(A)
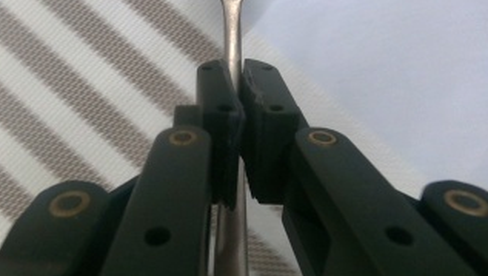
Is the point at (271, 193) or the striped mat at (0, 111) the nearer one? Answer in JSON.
{"answer": "point at (271, 193)"}
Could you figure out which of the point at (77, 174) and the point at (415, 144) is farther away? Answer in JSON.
{"answer": "point at (415, 144)"}
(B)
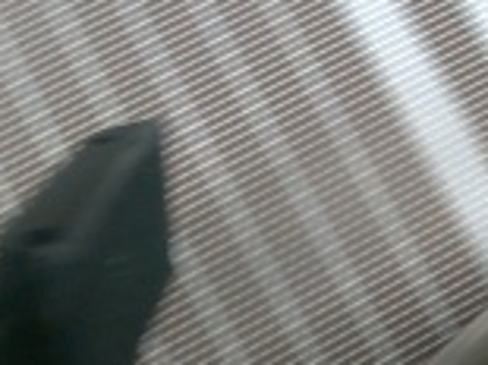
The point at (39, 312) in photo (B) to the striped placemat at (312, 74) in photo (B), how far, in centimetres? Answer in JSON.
{"answer_cm": 7.5}
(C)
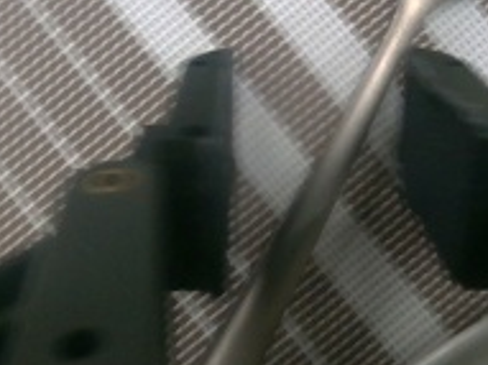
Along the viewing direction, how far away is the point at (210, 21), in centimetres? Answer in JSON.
{"answer_cm": 10.5}
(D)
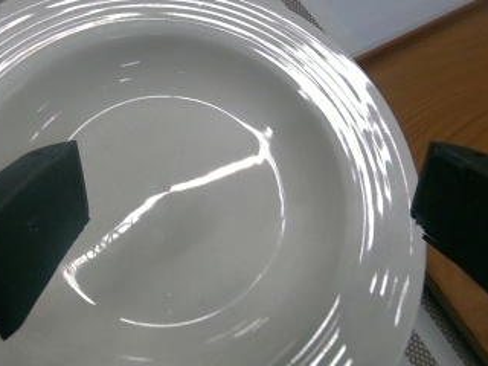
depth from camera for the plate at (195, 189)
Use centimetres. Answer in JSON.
{"answer_cm": 15.7}
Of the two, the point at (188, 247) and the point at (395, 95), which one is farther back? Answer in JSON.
{"answer": "point at (395, 95)"}
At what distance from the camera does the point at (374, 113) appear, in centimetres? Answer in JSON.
{"answer_cm": 15.7}
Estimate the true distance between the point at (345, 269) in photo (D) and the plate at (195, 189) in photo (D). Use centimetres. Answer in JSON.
{"answer_cm": 7.4}
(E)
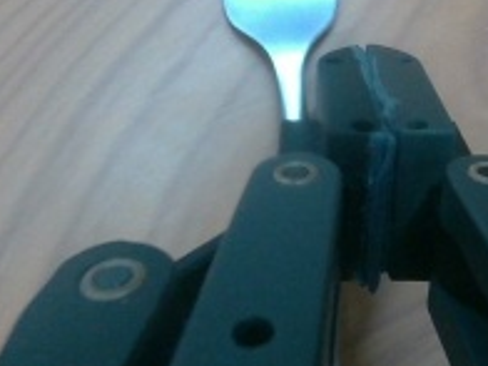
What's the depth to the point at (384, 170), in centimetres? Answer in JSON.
{"answer_cm": 8.2}
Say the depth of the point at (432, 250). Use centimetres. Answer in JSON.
{"answer_cm": 8.5}
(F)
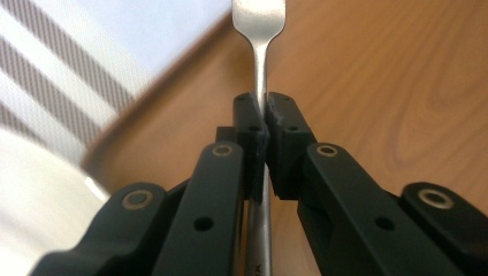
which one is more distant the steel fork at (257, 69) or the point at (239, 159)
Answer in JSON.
{"answer": "steel fork at (257, 69)"}
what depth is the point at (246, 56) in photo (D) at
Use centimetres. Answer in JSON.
{"answer_cm": 16.5}
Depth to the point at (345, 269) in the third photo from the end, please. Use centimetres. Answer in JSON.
{"answer_cm": 13.5}
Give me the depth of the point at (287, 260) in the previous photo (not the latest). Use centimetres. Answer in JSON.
{"answer_cm": 6.3}
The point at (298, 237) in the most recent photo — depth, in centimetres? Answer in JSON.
{"answer_cm": 13.3}
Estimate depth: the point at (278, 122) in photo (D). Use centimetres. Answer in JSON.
{"answer_cm": 16.7}
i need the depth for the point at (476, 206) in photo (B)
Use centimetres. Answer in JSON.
{"answer_cm": 12.7}
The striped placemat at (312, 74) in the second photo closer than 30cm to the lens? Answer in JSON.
{"answer": true}
